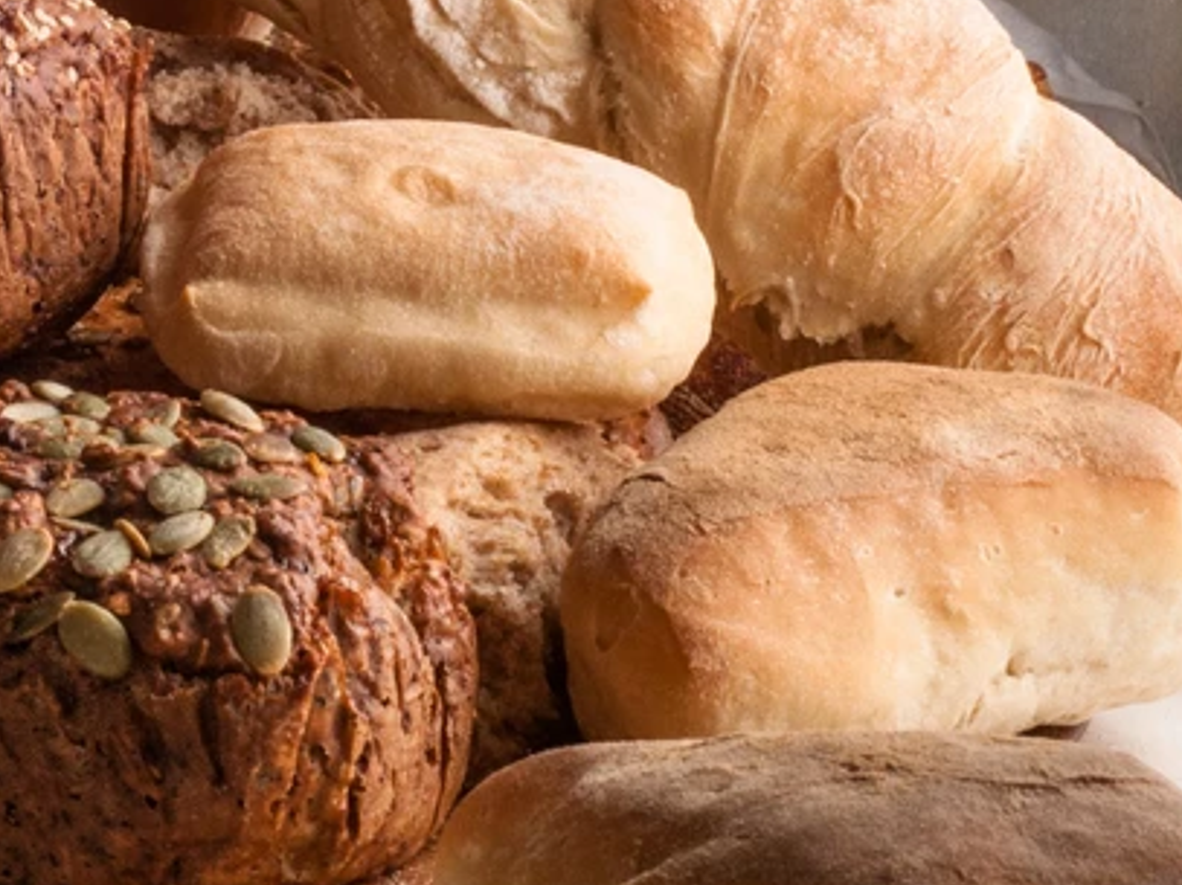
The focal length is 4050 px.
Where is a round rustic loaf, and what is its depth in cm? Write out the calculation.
Pixel: (428, 271)
Endpoints: (143, 253), (712, 288)
Size in pixels = √((712 − 143)² + (288 − 253)²) = 570 px
True size ≈ 13.4 cm
Distance = focal length × true size ÷ size in pixels = 4050 × 13.4 ÷ 570 = 95.2 cm
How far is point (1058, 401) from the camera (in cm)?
97.0
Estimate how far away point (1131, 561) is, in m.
0.93
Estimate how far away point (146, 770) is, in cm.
80.2
